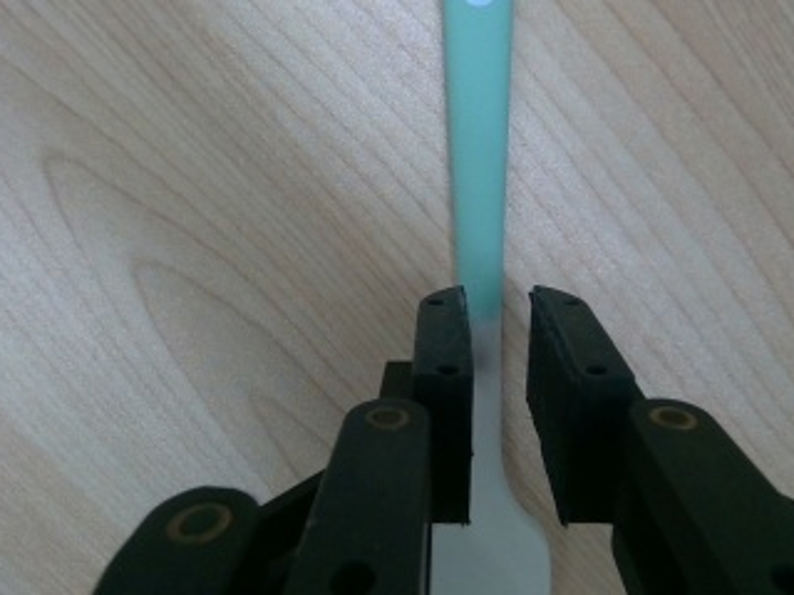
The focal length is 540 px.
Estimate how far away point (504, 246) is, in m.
0.121
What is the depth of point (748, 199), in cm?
12.2
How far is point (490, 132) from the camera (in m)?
0.113
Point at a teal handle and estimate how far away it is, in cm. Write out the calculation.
Location: (482, 216)
Edge pixels: (450, 159), (504, 159)
Size in pixels = 504 - 450 = 54 px
Actual size ~ 1.2 cm
Depth = focal length * actual size / size in pixels = 540 * 1.2 / 54 = 12.0 cm
